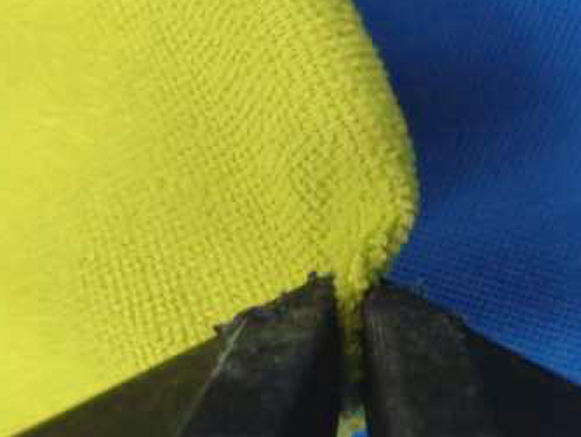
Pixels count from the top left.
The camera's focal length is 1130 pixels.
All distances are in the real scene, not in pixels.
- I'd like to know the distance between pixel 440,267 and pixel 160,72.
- ~5.8 centimetres
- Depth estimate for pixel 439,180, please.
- ~19.7 centimetres
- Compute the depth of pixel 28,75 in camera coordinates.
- ~19.1 centimetres
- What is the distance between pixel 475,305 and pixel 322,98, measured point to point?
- ~5.7 centimetres
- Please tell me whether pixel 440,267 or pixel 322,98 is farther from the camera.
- pixel 440,267
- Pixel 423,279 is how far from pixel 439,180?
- ~1.8 centimetres
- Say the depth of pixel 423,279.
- ~19.6 centimetres
